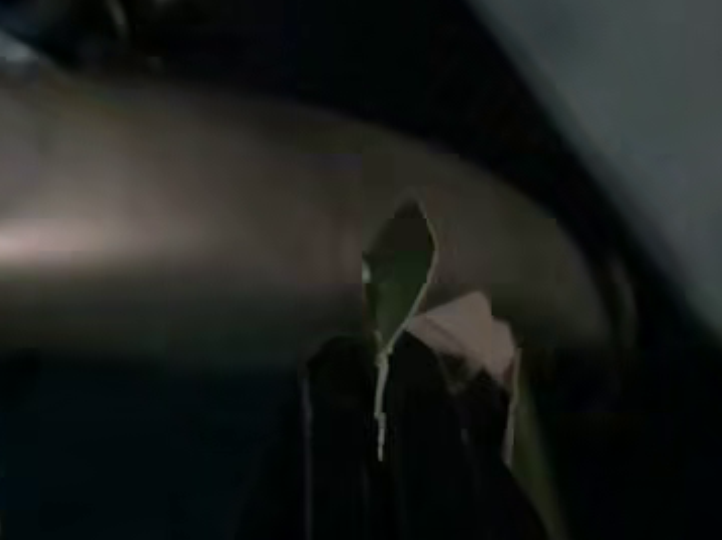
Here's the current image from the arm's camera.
Operator: how far away is the scrap seen at column 476, row 334 from the camera in this shot
Robot: Roughly 4.8 inches from the viewpoint.
Operator: Tell me if point column 504, row 348 is beyond 10 inches from the camera. Answer yes or no.
Robot: No.
Operator: Of point column 27, row 203 and point column 502, row 395, which lies nearer to the camera?
Robot: Point column 502, row 395 sits closer.
Operator: From where this photo was taken, how far away is point column 536, row 39?
Robot: The depth is 31.7 inches.
